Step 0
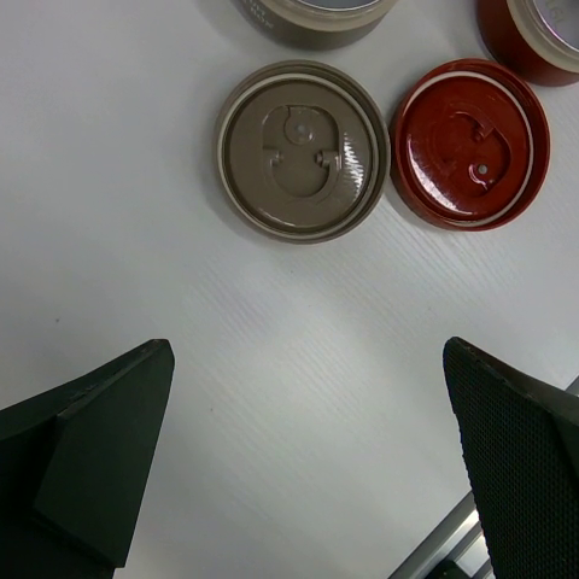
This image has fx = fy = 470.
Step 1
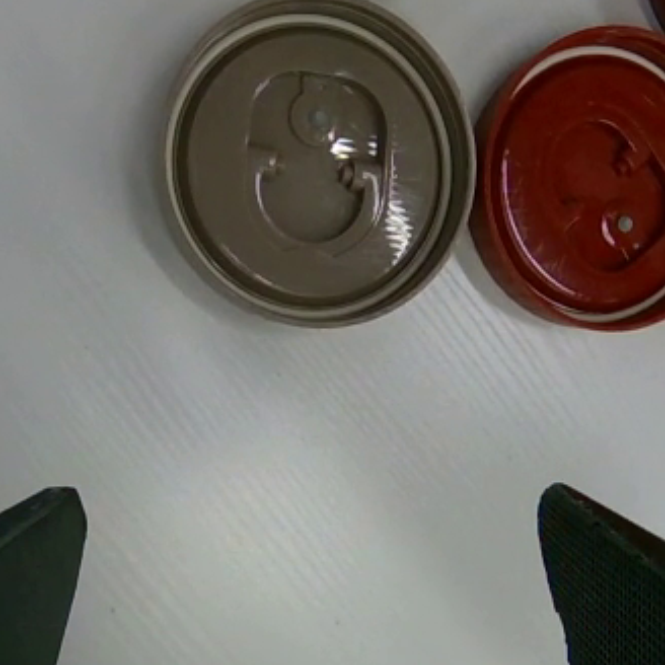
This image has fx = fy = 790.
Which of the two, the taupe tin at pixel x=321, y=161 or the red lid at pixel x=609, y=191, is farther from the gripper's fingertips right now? The red lid.
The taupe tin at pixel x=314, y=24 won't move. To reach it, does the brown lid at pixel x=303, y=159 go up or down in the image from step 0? Up.
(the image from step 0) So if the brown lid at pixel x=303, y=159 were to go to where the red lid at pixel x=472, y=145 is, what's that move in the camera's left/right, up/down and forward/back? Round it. 12 centimeters right, 2 centimeters up, 2 centimeters forward.
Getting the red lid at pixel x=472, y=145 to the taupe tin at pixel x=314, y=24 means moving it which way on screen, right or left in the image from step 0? Left.
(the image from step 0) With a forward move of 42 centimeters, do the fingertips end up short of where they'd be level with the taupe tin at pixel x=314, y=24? No.
